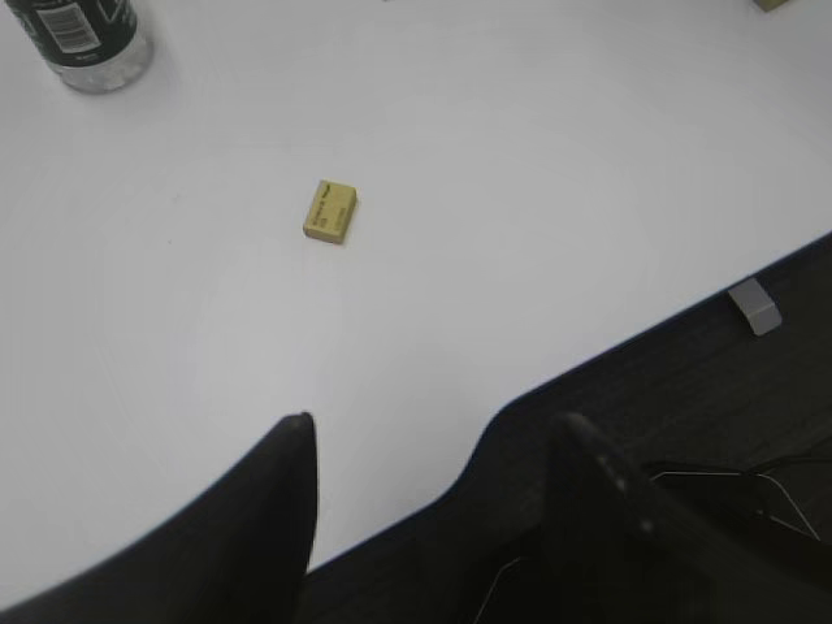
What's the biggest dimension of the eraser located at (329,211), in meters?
0.035 m
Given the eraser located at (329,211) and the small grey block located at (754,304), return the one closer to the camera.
the eraser
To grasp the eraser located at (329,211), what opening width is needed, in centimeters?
2.3 cm
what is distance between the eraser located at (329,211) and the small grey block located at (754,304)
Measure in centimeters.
90.7 cm
